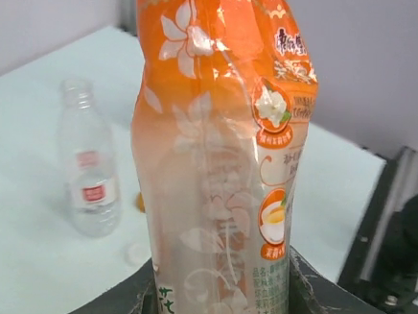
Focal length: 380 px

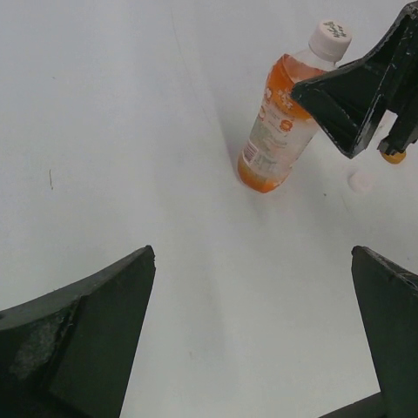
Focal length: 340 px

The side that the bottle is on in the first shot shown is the left.
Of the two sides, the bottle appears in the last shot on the right.
